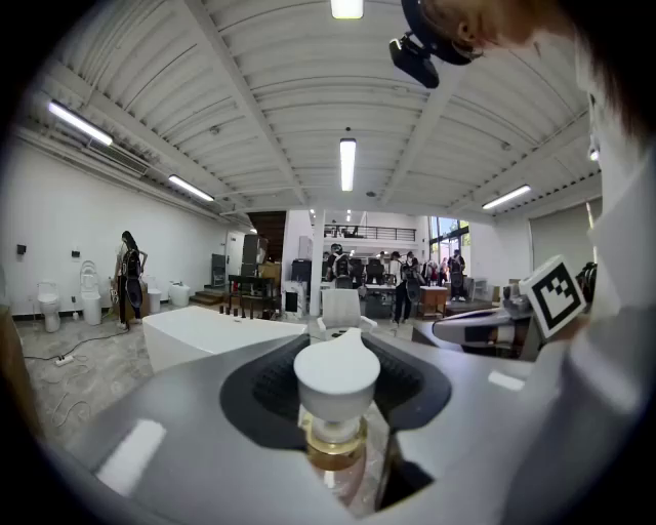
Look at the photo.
hey which is further back, the surface at 302,245 or the surface at 252,330

surface at 302,245

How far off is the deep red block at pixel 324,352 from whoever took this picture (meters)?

Not found.

quick check: the white block at pixel 205,334 or the surface at 192,256 closer to cam?

white block at pixel 205,334

